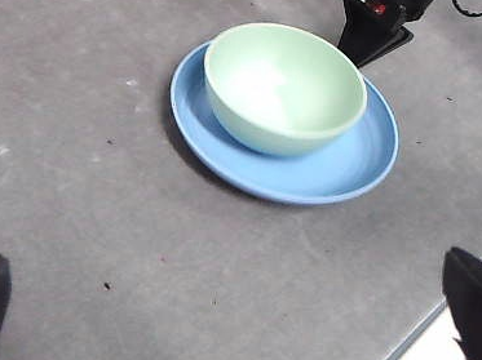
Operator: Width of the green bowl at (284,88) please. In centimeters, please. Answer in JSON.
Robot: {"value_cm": 13.9}
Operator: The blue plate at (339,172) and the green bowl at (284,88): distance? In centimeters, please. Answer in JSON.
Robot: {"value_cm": 9.9}
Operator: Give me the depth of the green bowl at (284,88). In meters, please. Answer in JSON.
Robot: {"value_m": 0.548}
